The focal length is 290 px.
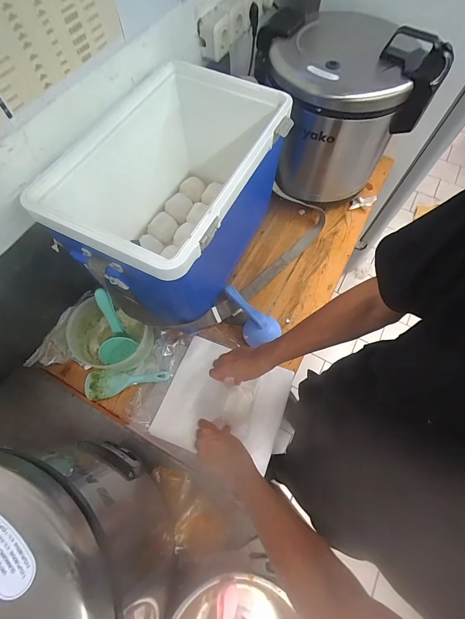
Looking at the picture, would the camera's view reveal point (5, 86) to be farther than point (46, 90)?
No

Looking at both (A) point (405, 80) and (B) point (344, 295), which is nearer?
(B) point (344, 295)

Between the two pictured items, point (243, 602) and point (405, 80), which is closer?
point (243, 602)

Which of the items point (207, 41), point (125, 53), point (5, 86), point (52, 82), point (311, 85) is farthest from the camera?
point (207, 41)

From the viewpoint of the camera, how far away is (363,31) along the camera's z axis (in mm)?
744

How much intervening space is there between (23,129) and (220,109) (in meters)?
0.407

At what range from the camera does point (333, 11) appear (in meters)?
0.723

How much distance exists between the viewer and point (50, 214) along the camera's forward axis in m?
0.469

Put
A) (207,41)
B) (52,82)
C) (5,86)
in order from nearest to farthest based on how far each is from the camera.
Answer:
(5,86), (52,82), (207,41)

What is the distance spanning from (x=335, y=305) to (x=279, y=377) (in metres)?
0.290

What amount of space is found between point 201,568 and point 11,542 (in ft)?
1.288

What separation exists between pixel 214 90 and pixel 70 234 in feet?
1.487

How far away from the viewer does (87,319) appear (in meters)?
0.682

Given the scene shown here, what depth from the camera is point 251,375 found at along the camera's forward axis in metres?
0.615

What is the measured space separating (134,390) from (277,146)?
625 mm

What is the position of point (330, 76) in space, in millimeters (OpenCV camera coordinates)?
(210, -501, 619)

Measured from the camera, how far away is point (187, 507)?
544mm

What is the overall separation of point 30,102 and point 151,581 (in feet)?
2.601

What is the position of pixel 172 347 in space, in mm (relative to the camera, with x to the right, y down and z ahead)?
(-153, 98, 737)

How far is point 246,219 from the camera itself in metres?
0.725

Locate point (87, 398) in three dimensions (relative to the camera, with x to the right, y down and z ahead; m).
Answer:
(-0.337, 0.207, 0.672)

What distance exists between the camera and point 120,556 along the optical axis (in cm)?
46.2

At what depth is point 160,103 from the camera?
0.659m
